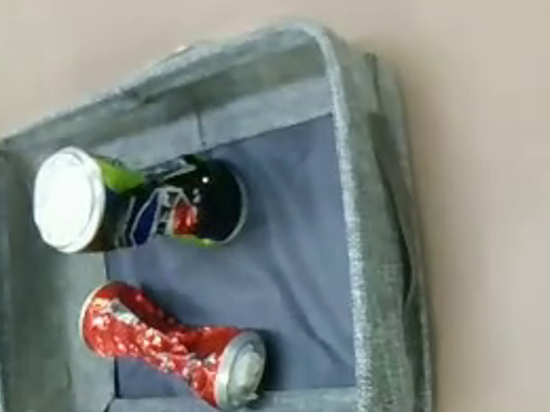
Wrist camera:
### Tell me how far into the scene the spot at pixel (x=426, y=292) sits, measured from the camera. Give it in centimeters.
It's about 41.9 centimeters away.

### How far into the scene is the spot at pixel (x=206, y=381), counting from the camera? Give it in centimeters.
Roughly 43.0 centimeters from the viewpoint.

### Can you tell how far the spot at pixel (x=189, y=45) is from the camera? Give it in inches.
The depth is 20.9 inches.

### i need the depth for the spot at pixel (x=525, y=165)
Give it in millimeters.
393 millimeters.

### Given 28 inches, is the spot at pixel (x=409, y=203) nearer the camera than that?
Yes

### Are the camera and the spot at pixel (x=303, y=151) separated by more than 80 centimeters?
No

